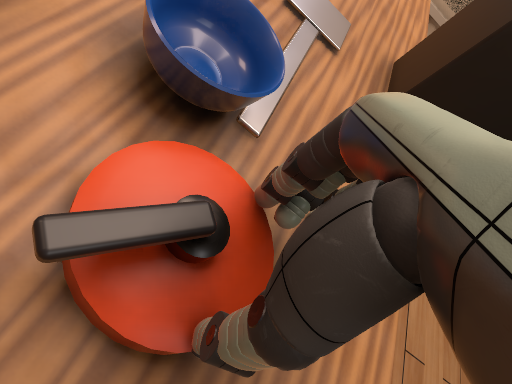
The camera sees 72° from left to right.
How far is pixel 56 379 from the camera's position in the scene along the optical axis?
160 mm

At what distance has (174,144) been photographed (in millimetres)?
221

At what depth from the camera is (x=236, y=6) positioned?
0.282m

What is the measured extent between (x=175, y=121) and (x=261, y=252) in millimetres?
114

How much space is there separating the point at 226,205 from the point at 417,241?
0.150 meters

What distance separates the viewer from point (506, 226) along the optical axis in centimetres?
6.5

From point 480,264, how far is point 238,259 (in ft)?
0.511

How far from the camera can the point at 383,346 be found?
285 millimetres

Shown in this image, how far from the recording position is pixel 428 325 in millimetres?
1541

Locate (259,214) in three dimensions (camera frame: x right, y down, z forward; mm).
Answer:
(2, 15, 234)

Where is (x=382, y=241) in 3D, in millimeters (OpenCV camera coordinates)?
(32, 12, 88)

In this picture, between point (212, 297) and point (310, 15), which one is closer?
point (212, 297)

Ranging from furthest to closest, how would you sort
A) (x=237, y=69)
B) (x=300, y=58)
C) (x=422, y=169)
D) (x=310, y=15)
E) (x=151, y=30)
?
(x=310, y=15)
(x=300, y=58)
(x=237, y=69)
(x=151, y=30)
(x=422, y=169)

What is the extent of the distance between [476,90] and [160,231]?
0.396m

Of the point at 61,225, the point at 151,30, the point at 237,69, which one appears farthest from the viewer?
the point at 237,69

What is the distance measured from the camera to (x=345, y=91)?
0.415m

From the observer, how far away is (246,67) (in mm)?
296

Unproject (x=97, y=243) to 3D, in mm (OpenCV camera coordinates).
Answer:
(-63, 20, 140)

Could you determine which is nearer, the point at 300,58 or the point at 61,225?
the point at 61,225

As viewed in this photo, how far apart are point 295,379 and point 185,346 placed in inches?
3.60

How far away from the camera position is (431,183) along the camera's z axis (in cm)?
8.2

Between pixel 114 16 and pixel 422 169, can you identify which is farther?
pixel 114 16
